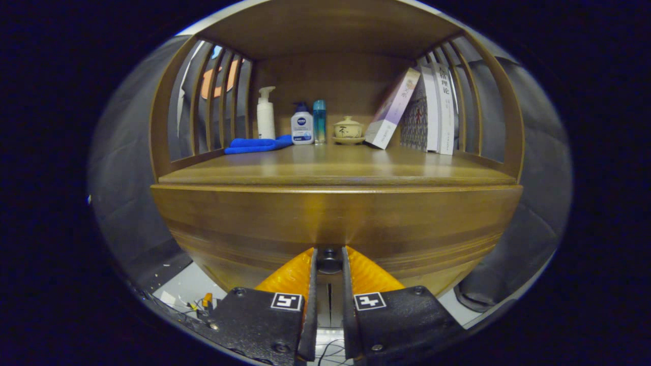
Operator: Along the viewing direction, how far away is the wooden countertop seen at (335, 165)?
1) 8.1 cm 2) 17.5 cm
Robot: 2
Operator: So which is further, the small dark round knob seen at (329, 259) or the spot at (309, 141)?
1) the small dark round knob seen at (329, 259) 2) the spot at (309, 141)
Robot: 2
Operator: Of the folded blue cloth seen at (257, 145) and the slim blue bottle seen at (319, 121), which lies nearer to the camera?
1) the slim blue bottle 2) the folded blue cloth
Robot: 2
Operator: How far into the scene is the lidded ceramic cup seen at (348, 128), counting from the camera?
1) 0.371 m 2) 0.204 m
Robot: 1
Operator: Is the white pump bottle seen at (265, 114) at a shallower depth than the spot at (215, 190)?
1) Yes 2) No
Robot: 2
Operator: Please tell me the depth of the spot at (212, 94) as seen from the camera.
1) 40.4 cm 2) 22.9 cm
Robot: 2
